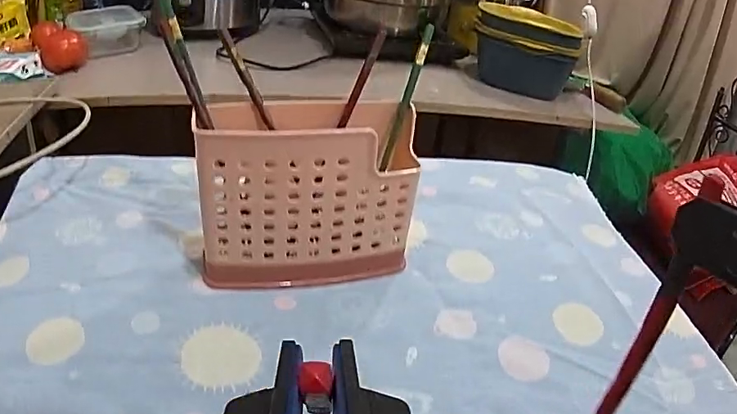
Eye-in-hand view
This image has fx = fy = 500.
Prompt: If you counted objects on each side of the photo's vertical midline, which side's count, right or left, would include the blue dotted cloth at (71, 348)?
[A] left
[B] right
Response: A

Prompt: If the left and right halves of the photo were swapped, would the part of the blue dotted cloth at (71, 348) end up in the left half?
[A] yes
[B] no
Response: B

